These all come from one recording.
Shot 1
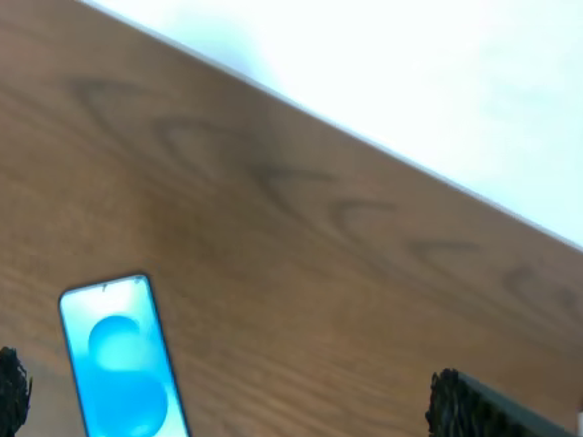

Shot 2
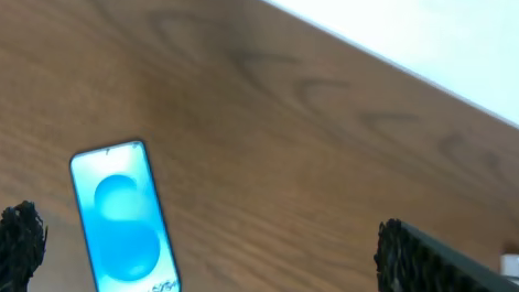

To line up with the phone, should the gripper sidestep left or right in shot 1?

left

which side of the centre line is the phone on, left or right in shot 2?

left

